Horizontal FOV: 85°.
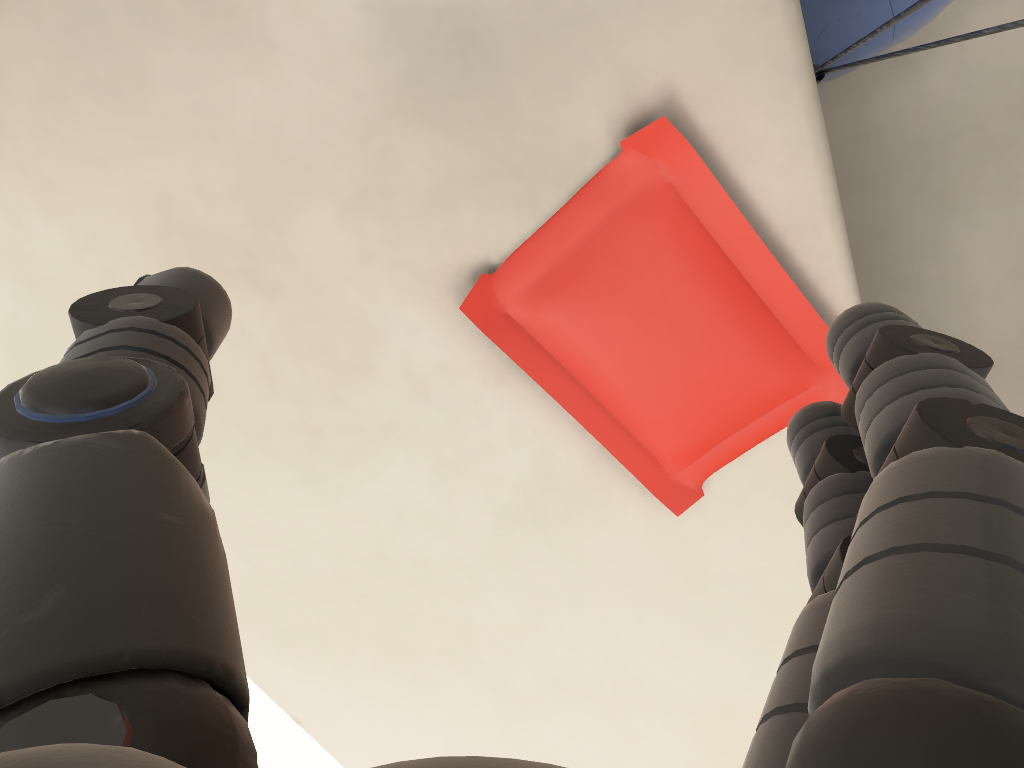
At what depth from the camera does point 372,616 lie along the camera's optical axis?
0.410m

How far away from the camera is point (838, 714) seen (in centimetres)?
4.7

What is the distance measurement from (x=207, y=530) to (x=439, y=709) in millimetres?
461

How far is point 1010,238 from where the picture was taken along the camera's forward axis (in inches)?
39.84

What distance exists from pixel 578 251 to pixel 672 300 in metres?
0.051

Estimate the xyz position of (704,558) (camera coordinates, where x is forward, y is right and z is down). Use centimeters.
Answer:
(36.5, 12.7, 11.5)

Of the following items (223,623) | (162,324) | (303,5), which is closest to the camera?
(223,623)

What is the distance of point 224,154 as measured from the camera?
25.8 centimetres

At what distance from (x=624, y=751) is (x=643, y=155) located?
48.0 centimetres

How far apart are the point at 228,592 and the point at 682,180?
23.8cm

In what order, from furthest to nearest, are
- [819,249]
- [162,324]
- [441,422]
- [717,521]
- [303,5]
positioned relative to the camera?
[717,521] > [441,422] > [819,249] > [303,5] > [162,324]

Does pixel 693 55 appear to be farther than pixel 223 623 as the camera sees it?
Yes

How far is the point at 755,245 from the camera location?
0.254 meters

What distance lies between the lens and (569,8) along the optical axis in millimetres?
224

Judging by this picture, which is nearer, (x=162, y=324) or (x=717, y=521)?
(x=162, y=324)

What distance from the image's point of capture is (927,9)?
2.300ft

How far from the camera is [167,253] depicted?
283mm

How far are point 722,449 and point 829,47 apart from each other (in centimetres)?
68.8

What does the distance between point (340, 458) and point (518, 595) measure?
0.159m

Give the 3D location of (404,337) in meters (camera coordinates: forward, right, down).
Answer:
(0.299, -0.058, -0.025)

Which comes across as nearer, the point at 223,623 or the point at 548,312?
the point at 223,623

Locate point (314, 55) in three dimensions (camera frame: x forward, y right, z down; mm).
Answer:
(237, -84, -141)

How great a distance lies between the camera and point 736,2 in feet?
0.724
